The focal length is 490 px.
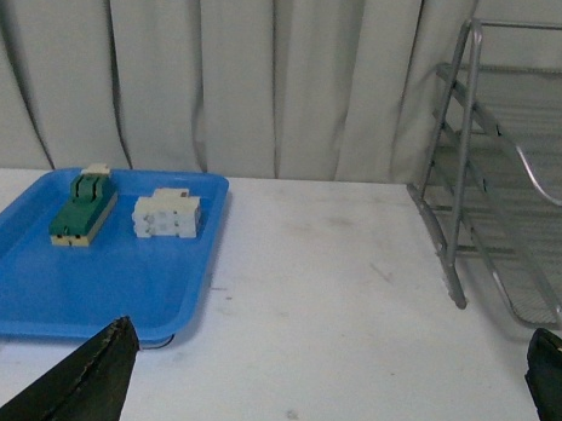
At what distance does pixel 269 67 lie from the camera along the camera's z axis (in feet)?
2.083

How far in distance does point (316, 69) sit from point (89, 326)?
42.4cm

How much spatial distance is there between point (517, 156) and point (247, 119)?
0.376m

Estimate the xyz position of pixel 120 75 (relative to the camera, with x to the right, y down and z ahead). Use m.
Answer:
(-0.212, -0.179, 0.642)

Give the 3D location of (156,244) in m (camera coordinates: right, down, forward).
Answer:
(-0.149, 0.042, 0.579)

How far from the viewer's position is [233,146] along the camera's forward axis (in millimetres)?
702

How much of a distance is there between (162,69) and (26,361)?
0.392m

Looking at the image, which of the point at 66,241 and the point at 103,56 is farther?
the point at 103,56

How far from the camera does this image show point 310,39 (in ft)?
2.016

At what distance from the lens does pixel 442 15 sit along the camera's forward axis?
0.590 meters

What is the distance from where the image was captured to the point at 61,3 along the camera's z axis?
1.958 ft

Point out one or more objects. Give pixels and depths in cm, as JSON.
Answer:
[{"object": "rack", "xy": [463, 168], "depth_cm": 49.2}, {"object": "white block", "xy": [167, 217], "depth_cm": 57.2}, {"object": "blue tray", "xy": [1, 288], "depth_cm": 50.7}]

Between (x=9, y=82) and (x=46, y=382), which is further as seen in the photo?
(x=9, y=82)

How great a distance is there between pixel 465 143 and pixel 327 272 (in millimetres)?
201

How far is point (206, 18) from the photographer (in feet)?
1.972

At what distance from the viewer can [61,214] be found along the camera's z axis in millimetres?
577

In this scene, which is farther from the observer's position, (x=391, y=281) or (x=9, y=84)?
(x=9, y=84)

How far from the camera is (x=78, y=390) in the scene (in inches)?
2.99
